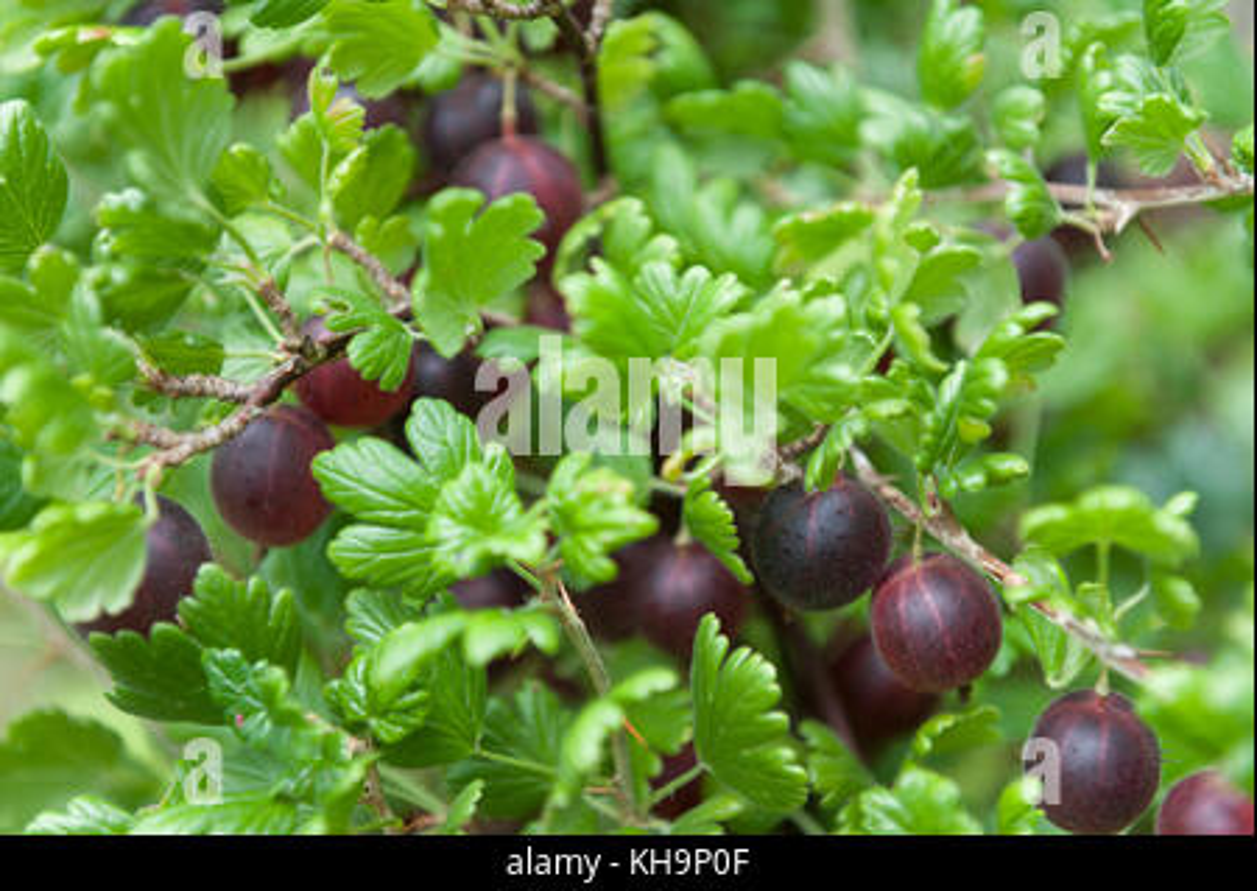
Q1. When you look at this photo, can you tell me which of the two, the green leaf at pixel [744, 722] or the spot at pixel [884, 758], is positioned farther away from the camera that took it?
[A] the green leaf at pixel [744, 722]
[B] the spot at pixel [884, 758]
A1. [B]

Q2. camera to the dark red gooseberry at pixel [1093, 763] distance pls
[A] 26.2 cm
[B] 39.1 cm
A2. [A]

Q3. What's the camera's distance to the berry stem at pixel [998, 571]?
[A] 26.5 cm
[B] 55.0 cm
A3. [A]

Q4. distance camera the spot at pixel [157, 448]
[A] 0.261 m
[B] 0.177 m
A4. [A]

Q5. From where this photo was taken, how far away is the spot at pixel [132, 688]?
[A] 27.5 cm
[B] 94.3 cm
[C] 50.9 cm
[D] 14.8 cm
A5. [A]

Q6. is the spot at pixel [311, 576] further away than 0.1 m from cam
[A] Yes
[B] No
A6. [A]

